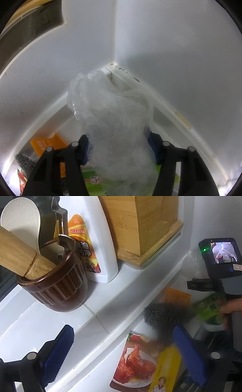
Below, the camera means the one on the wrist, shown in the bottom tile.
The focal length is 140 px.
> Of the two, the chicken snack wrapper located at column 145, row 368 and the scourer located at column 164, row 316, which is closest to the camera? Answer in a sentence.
The chicken snack wrapper is closer.
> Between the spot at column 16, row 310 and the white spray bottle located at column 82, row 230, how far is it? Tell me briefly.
Looks like 211 mm.
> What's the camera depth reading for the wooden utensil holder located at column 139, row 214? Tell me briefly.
Depth: 157 mm.
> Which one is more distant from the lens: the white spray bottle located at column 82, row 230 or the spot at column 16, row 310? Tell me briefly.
Probably the spot at column 16, row 310.
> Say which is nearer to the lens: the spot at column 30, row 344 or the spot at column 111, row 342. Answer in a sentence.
That's the spot at column 30, row 344.
